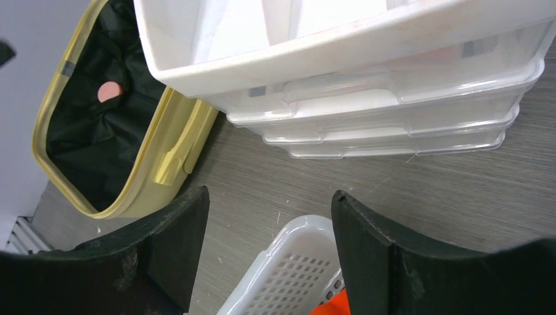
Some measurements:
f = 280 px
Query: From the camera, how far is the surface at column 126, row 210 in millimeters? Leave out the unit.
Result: 398
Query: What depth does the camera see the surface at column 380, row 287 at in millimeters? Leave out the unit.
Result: 82
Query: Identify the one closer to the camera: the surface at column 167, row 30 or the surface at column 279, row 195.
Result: surface at column 167, row 30
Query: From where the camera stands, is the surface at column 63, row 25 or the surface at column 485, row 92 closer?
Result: surface at column 485, row 92
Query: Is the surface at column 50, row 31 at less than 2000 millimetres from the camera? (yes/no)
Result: Yes
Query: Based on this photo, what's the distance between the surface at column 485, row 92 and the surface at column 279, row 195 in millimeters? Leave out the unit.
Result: 266
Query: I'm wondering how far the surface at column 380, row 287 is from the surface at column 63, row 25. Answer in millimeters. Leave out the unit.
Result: 1031
